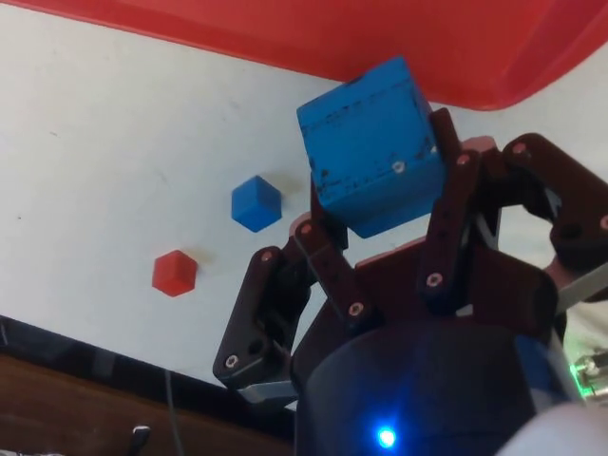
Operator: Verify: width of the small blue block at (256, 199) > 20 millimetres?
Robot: yes
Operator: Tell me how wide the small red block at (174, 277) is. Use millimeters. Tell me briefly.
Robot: Probably around 37 millimetres.
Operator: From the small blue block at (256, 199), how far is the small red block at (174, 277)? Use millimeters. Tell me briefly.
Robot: Roughly 132 millimetres.
